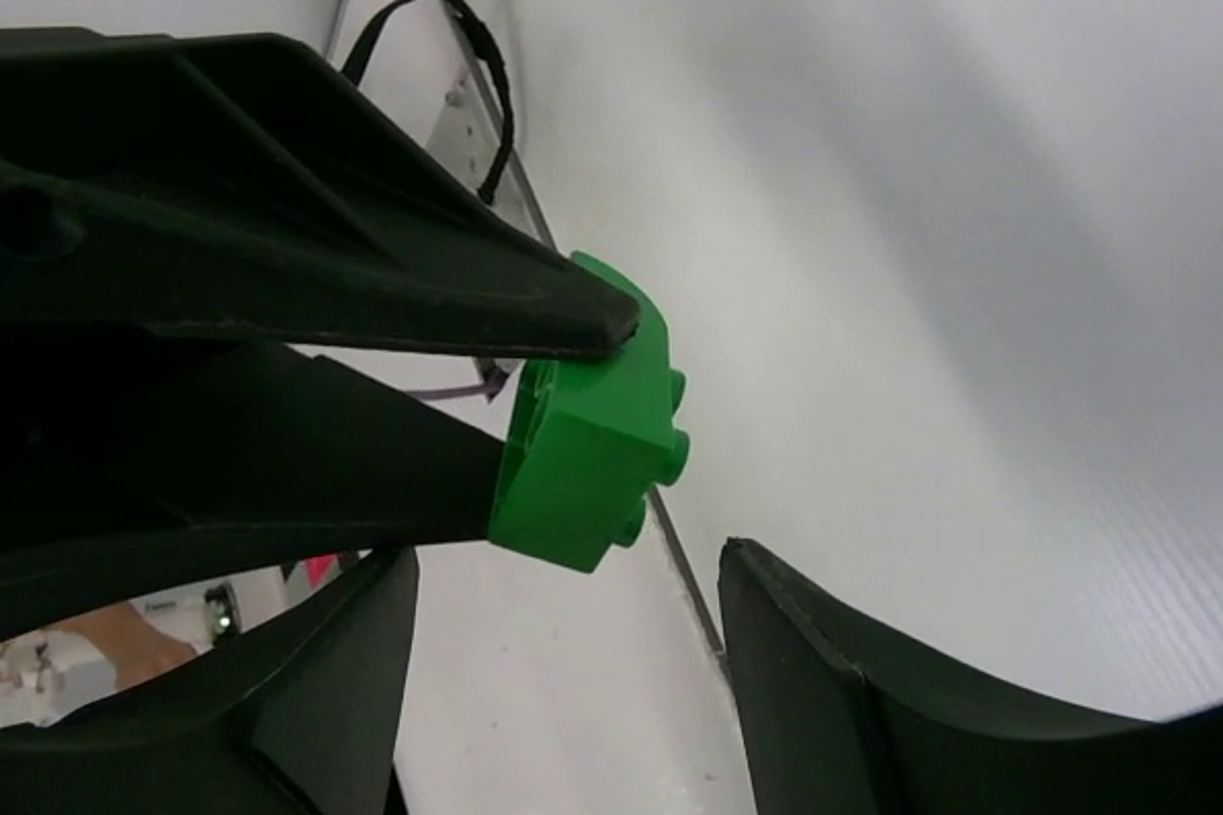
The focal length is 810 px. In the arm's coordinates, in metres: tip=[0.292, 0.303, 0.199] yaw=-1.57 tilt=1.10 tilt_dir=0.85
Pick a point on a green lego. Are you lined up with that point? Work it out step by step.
Green lego: pixel (593, 437)
Going straight down, the gripper lands at: (1093, 417)
Offset right in the image: about 0.024 m (measured in the arm's xy plane; from this camera angle, the point appears left of the landing spot)
Offset up in the image: about 0.028 m (measured in the arm's xy plane; from this camera angle, the point appears below the landing spot)
Image right, in the arm's axes = (cos(yaw), sin(yaw)) = (cos(-1.57), sin(-1.57)) = (0.001, -1.000)
Image up, in the arm's axes = (-sin(yaw), cos(yaw)) = (1.000, 0.001)
Move = offset right * image right + offset up * image up = 0.024 * (0.001, -1.000) + 0.028 * (1.000, 0.001) = (0.028, -0.024) m
Goal = tip + move = (0.292, 0.303) + (0.028, -0.024) = (0.320, 0.279) m
Distance to move = sqrt(0.028^2 + (-0.024)^2) = 0.037 m
Lined up (within 0.02 m)? 0.037 >= 0.02, so no
